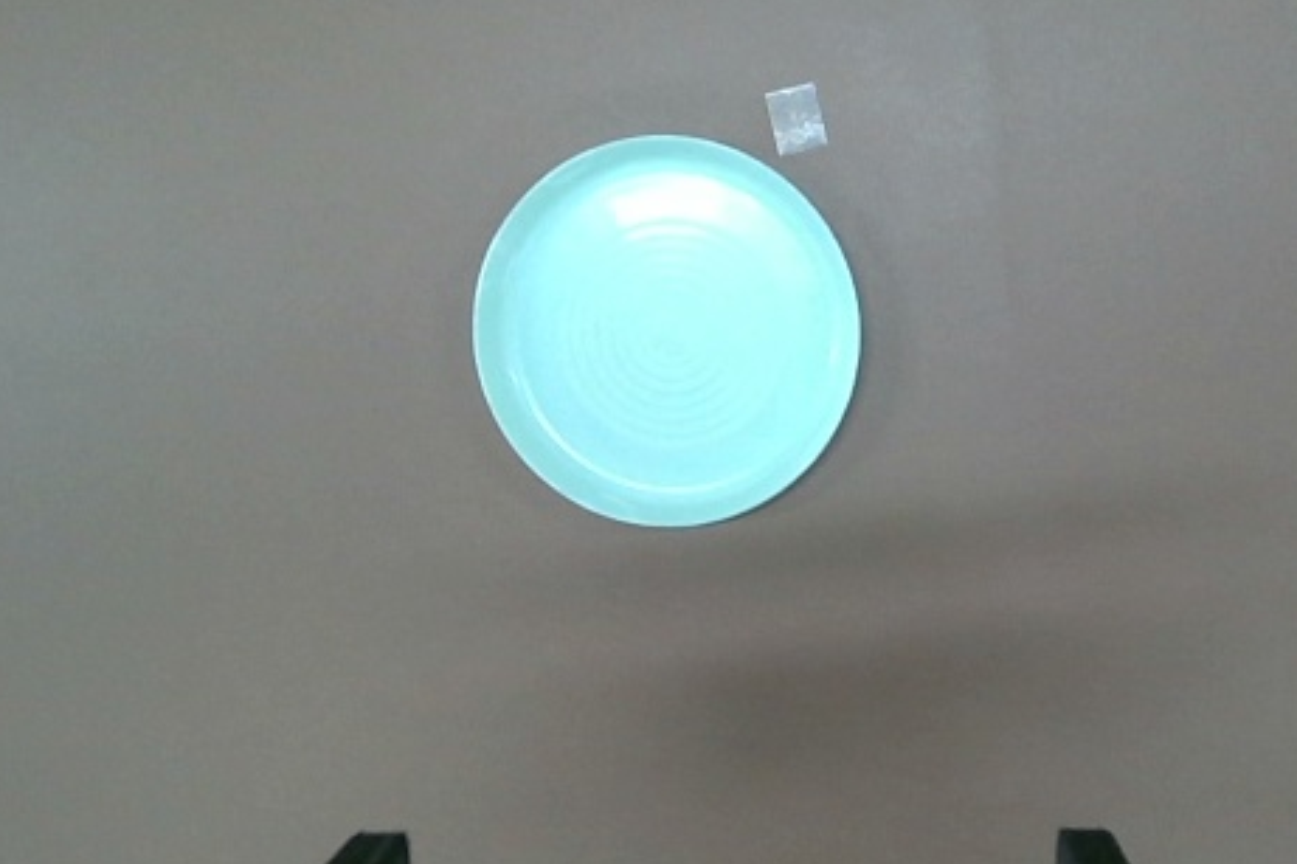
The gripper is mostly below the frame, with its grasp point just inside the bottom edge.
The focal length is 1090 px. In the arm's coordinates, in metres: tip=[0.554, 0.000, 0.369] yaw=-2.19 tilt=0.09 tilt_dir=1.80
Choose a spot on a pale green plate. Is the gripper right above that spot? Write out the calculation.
Pale green plate: at (668, 330)
Going straight down, the gripper lands at: (830, 450)
Gap right in the image: about -0.078 m
Gap up in the image: about 0.060 m
Image right, in the arm's axes = (cos(yaw), sin(yaw)) = (cos(-2.19), sin(-2.19)) = (-0.580, -0.814)
Image up, in the arm's axes = (-sin(yaw), cos(yaw)) = (0.814, -0.580)
Move = gap right * image right + gap up * image up = -0.078 * (-0.580, -0.814) + 0.060 * (0.814, -0.580) = (0.094, 0.029) m
Target = tip + move = (0.554, 0.000) + (0.094, 0.029) = (0.648, 0.029) m
Length of the move = sqrt(0.094^2 + 0.029^2) = 0.098 m
Lined up (within 0.02 m)? 0.098 >= 0.02, so no
